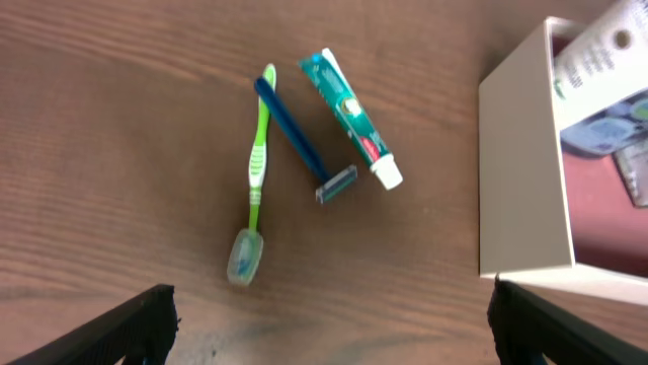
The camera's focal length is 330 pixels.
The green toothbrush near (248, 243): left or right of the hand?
Pretty sure it's left.

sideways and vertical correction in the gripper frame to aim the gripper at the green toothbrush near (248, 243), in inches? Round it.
Move 2 in left and 3 in down.

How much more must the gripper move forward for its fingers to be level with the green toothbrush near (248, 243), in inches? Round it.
About 5 in, forward only.

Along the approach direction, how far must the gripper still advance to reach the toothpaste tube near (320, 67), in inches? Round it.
Something like 10 in.

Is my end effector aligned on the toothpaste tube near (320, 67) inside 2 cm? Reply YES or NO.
NO

